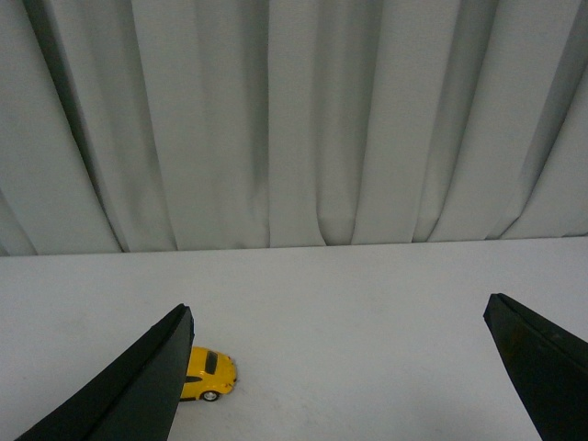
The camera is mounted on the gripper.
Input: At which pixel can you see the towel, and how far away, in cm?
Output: I can't spot any towel.
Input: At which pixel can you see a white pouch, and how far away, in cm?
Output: I don't see any white pouch in this image.
